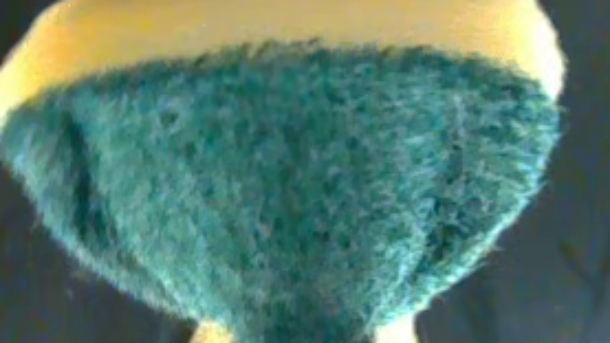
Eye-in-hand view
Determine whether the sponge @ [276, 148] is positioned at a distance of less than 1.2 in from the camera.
No
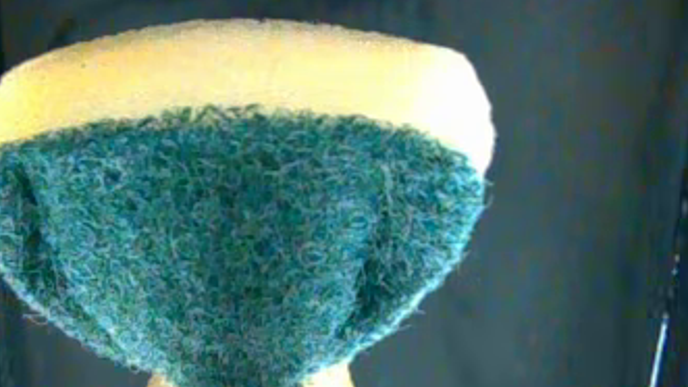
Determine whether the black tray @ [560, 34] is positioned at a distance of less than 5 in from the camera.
No
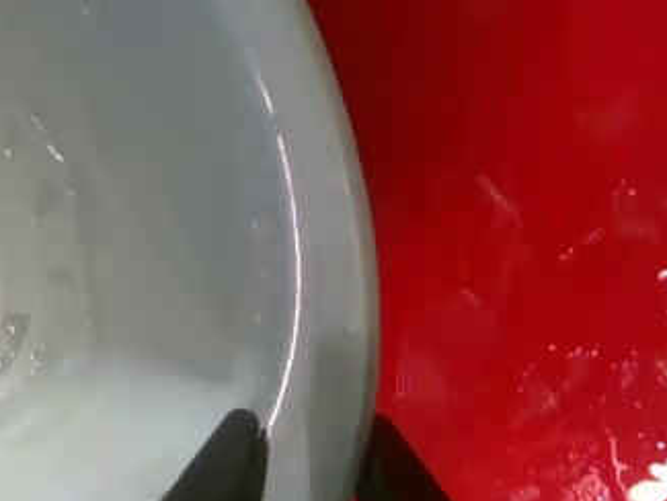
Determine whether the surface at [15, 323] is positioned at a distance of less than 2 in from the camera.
No
